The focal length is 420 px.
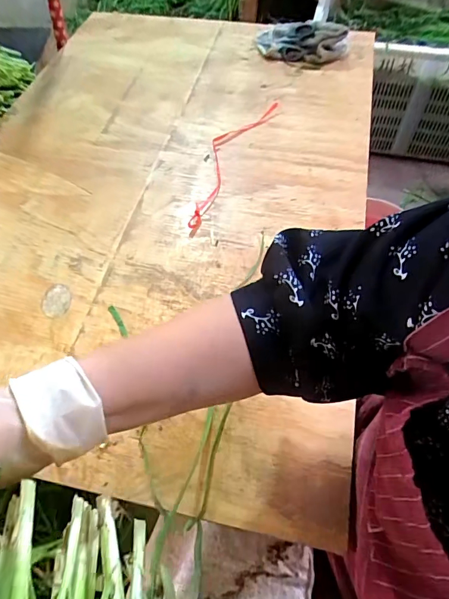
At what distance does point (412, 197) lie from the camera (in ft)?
4.61

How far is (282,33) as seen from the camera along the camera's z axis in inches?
33.94

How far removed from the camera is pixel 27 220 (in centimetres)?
57.2

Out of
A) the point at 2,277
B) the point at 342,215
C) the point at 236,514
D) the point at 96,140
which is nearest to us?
the point at 236,514

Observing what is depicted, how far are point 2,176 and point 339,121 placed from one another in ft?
1.80

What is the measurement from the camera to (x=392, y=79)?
129.9cm

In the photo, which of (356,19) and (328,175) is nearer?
(328,175)

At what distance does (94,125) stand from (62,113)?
0.07 m

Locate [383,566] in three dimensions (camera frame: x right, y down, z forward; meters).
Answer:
(0.107, 0.179, 0.280)

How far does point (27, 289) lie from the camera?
0.51 meters

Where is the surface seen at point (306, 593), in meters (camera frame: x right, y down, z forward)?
(0.071, 0.253, 0.359)

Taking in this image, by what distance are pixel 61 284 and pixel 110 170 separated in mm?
211

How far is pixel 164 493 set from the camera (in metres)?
0.38

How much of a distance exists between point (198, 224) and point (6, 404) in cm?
38.8

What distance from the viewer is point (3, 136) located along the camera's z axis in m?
0.69

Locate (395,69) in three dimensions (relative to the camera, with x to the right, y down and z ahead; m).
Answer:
(0.525, -0.704, 1.279)

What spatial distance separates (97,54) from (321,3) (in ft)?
4.18

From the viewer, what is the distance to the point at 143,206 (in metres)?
0.58

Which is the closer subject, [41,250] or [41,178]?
[41,250]

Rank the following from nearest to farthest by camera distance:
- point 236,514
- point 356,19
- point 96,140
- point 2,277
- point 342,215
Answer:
point 236,514
point 2,277
point 342,215
point 96,140
point 356,19

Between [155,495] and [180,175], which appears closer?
[155,495]

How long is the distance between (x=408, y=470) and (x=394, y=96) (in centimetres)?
142.1

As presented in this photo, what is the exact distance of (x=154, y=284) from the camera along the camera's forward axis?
1.663ft
